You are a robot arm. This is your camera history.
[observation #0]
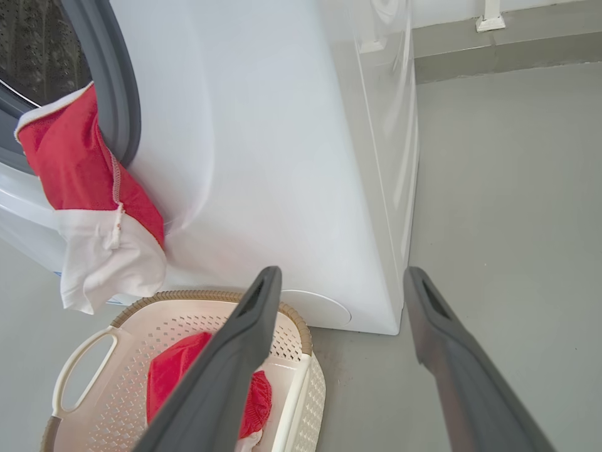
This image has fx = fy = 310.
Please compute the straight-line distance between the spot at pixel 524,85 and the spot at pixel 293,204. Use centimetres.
Best guess: 79.7 cm.
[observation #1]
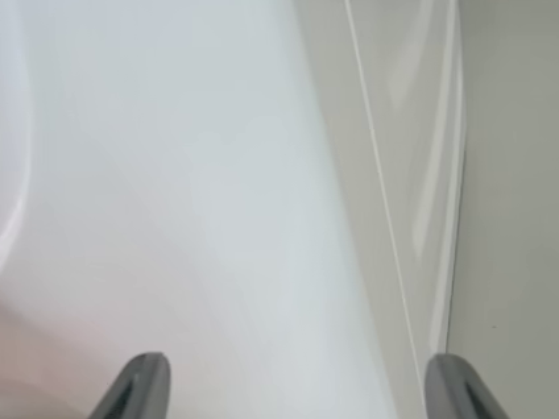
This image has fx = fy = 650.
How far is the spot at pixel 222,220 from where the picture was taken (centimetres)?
Approximately 24.2 cm.
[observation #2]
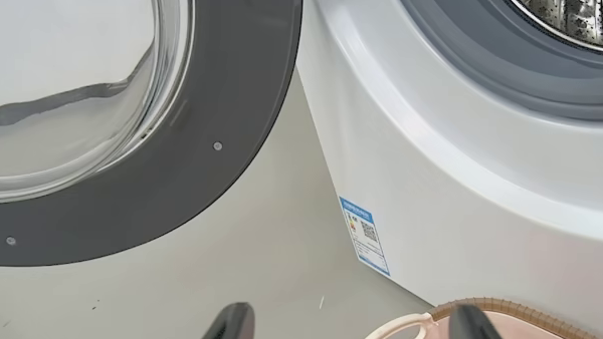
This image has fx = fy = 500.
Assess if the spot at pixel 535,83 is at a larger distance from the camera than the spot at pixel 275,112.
no
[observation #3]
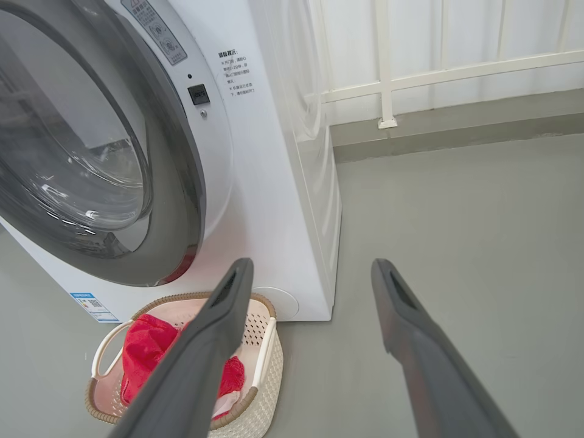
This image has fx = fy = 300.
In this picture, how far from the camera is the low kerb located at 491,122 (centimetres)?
Roughly 103.7 cm from the viewpoint.
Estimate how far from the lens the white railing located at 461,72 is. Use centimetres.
I'd say 109.0 cm.
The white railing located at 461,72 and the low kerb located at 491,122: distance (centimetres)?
~22.9 cm
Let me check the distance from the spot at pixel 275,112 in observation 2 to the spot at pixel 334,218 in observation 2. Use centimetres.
Best guess: 40.6 cm.
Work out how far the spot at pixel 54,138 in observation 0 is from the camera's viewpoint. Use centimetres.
It's 30.2 cm away.
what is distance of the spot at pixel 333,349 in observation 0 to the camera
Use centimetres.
It's roughly 45.1 cm from the lens.
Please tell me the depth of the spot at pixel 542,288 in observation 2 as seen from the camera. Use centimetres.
Estimated at 41.1 cm.
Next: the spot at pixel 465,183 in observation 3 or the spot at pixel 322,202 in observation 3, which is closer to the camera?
The spot at pixel 322,202 in observation 3 is in front.
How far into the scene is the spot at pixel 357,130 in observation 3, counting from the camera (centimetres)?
The depth is 126.3 cm.
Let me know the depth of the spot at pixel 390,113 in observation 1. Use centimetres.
I'd estimate 29.1 cm.
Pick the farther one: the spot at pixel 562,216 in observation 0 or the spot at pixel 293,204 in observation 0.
That would be the spot at pixel 562,216 in observation 0.
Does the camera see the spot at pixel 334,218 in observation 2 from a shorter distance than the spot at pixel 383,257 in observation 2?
no
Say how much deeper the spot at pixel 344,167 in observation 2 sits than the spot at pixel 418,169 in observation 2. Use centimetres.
Something like 12.2 cm.
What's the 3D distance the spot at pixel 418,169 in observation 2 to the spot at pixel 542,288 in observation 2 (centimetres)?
It comes to 15.9 cm.
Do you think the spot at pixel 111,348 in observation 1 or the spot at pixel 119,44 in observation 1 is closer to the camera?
The spot at pixel 119,44 in observation 1 is nearer.
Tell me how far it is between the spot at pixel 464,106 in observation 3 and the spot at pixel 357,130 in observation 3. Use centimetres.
~45.7 cm
